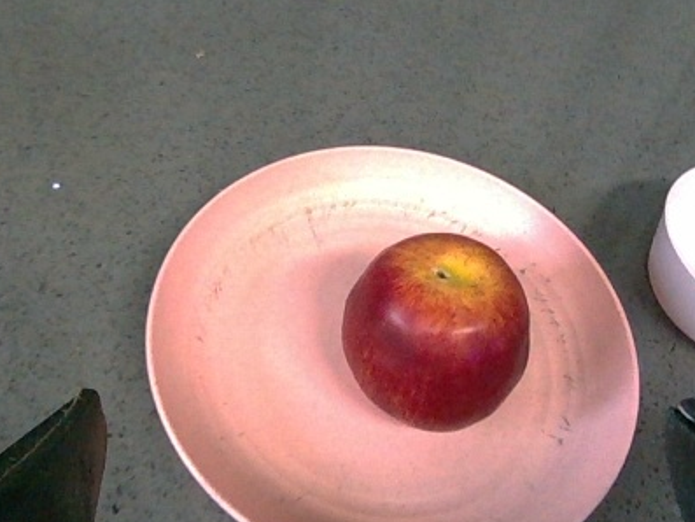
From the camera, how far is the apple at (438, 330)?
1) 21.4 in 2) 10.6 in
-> 2) 10.6 in
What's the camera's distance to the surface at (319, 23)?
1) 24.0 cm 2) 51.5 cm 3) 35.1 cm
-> 2) 51.5 cm
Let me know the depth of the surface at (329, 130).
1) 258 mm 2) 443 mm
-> 2) 443 mm
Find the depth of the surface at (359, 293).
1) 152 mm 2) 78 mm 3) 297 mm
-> 3) 297 mm
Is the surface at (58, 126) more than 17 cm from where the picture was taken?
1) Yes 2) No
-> 1) Yes
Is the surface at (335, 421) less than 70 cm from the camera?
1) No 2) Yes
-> 2) Yes
